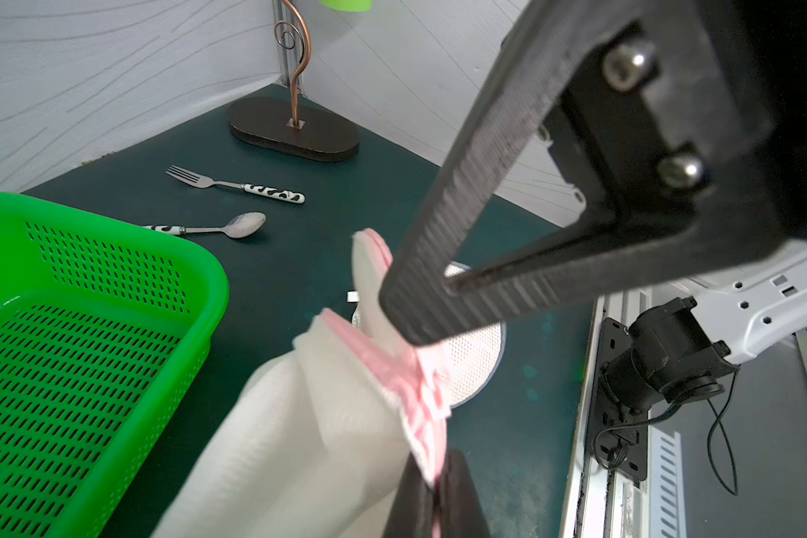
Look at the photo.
1. Which direction, left or right, aligns the end effector with the spoon near [246, 224]?
left
2. How far does the green perforated basket near [100, 297] sit from the gripper fingertips, in m? Round it. Number only.
0.42
3. What's the approach-axis offset to the spoon near [246, 224] from the fingertips, in m? Round it. Number only.
0.35
